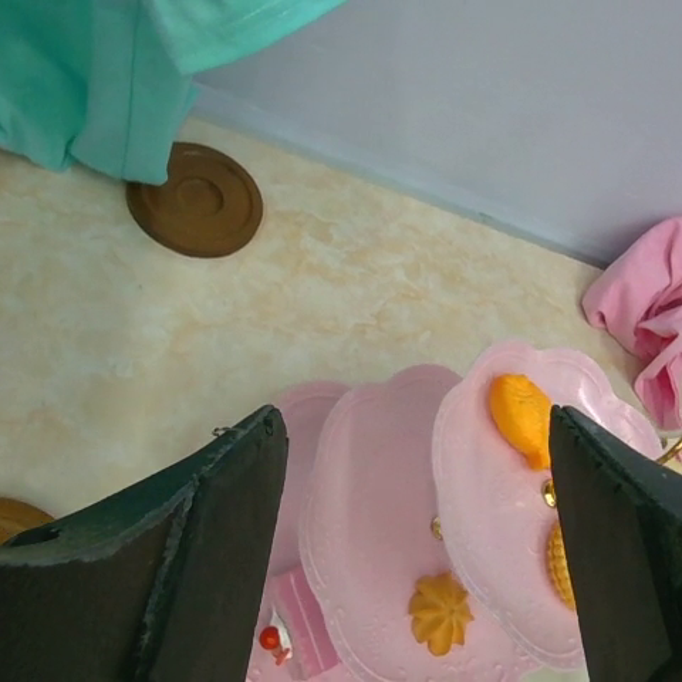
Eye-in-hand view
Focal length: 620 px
Q1. Looking down the gripper's axis, how far ahead of the tips is the brown saucer located at column 199, row 212? Tell me briefly.
A1. 328 mm.

Q2. In this picture, the brown saucer located at column 199, row 212 is left of the gripper or right? Tell me briefly.
A2. Hmm, left.

Q3. From the jaws, how far left or right is the yellow snack located at column 520, row 405? Tell me briefly.
A3. 49 mm to the right, approximately.

